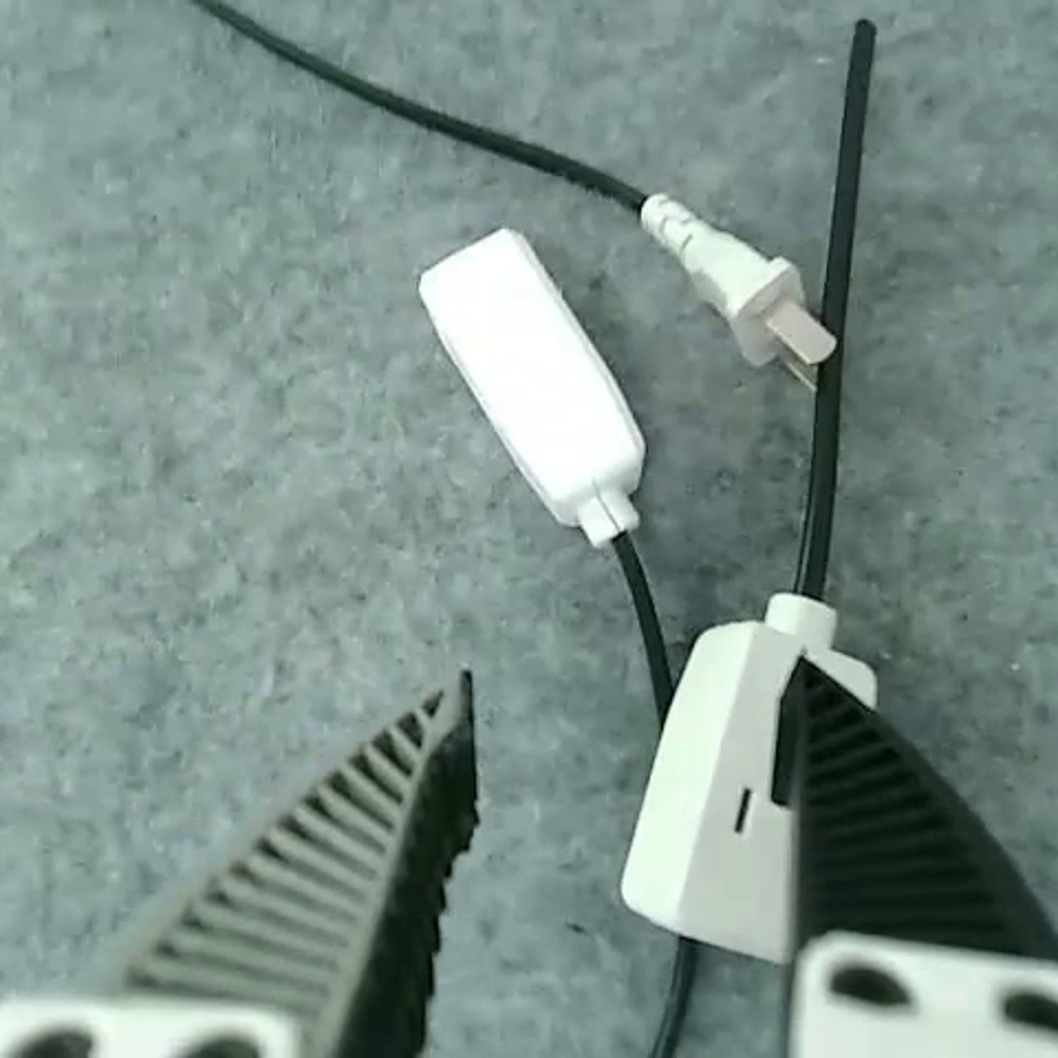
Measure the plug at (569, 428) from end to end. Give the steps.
Real size ≈ 5.7 cm
Endpoints: (461, 251), (630, 528)
Size in the image = sqrt((630 - 461)^2 + (528 - 251)^2) = 324 px
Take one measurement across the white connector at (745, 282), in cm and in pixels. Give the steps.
Real size ≈ 1.6 cm
Endpoints: (712, 308), (776, 258)
Size in the image = sqrt((776 - 712)^2 + (308 - 258)^2) = 81 px
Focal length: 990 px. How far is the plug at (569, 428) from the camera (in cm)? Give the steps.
Depth = focal length * real size / size in the image = 990 * 5.7 / 324 = 17.4 cm
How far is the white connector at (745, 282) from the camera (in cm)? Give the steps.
Depth = focal length * real size / size in the image = 990 * 1.6 / 81 = 19.6 cm
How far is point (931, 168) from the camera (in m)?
0.205
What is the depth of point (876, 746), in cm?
10.1
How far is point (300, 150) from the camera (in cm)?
21.9
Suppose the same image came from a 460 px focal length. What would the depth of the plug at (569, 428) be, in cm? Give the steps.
Depth = focal length * real size / size in the image = 460 * 5.7 / 324 = 8.1 cm
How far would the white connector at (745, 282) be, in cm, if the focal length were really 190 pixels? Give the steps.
Depth = focal length * real size / size in the image = 190 * 1.6 / 81 = 3.8 cm
